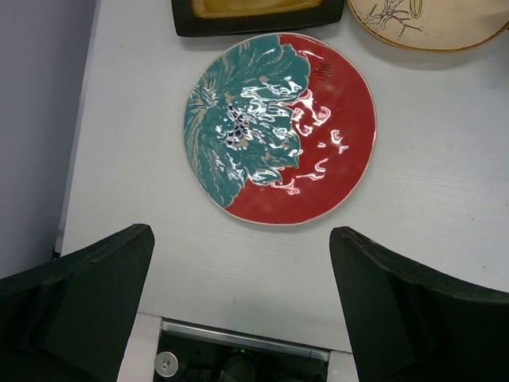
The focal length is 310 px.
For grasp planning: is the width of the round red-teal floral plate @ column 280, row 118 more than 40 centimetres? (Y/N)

N.

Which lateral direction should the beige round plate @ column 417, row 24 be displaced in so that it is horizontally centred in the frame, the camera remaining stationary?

Left.

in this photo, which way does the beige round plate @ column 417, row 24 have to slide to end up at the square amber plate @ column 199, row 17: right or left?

Left.

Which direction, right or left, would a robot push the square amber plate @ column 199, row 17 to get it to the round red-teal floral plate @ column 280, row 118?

Right.

